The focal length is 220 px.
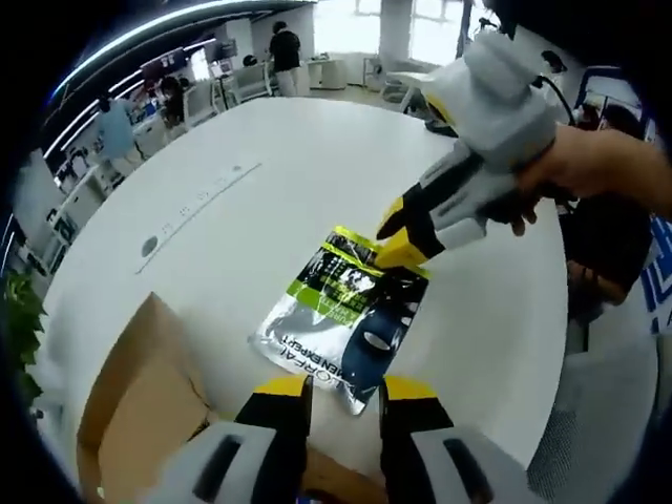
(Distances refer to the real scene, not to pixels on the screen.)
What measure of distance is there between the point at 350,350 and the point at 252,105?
0.938m

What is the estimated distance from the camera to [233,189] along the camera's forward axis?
312mm

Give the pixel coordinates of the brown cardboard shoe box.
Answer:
(137, 410)

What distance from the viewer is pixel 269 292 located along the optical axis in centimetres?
21.6

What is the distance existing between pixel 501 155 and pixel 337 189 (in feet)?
0.798

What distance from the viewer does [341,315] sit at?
0.665 ft

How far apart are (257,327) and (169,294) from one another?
140mm

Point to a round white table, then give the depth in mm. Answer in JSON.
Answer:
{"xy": [210, 242], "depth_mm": 253}

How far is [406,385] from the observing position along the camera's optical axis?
98mm

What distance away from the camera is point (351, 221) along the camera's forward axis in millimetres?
268

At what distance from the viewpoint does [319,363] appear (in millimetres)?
180

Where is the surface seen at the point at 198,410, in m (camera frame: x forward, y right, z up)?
(0.077, -0.074, -0.069)

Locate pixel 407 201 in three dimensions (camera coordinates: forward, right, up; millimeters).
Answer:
(184, 55, 64)

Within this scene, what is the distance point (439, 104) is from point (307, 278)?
0.192 m

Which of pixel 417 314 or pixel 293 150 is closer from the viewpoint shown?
pixel 417 314

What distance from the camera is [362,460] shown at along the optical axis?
13.4 cm

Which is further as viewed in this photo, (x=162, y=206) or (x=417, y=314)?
(x=162, y=206)

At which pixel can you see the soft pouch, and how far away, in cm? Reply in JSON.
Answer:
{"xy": [341, 320], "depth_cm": 20.0}

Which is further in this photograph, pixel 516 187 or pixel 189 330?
pixel 189 330

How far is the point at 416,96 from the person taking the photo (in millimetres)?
1397
